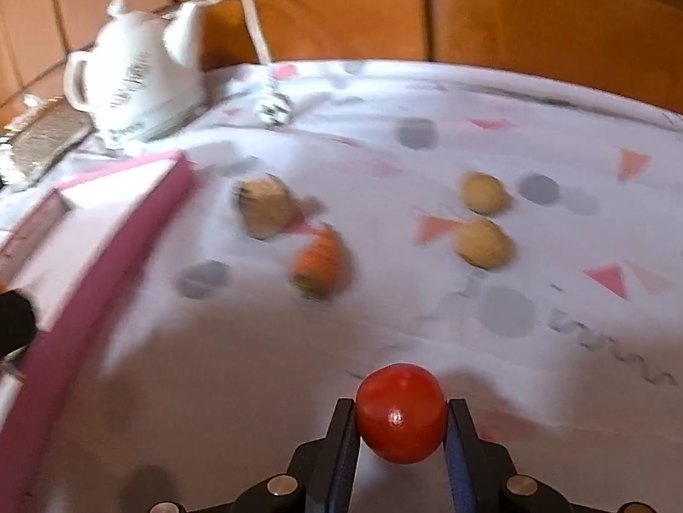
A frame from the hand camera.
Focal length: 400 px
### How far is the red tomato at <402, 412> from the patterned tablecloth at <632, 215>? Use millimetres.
approximately 222 millimetres

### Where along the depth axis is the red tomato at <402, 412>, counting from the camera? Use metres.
approximately 0.108 metres

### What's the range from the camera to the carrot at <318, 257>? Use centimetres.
approximately 18.4 centimetres

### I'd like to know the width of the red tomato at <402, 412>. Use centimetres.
approximately 2.7 centimetres

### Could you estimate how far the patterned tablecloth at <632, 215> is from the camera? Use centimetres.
approximately 23.2 centimetres

